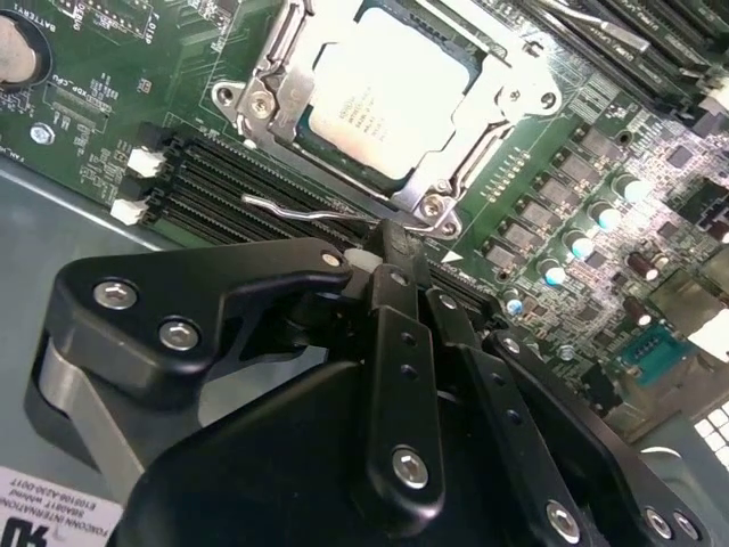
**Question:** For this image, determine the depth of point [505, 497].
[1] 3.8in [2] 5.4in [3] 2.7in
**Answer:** 3

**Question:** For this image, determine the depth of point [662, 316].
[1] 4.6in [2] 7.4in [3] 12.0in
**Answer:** 2

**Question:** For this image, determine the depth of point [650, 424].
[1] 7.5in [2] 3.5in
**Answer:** 1

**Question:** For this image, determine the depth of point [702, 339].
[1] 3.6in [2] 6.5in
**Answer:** 2

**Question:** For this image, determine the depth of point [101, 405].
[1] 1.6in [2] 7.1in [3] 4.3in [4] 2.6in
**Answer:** 4

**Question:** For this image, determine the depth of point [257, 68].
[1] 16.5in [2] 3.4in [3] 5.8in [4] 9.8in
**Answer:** 3

